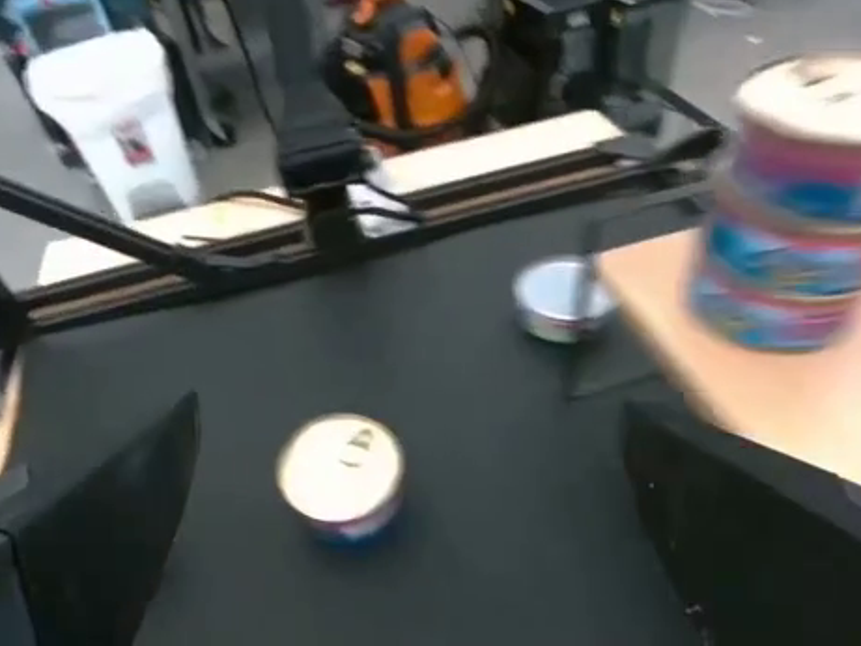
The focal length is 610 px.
(1) Which vertical line of a 3x3 composition grid lies farther from the pull-tab lid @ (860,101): right or left?
Solution: left
(2) If the image is split into two equal columns numbered 0 and 1 from the left, which holds the pull-tab lid, column 0 or column 1?
Solution: column 1
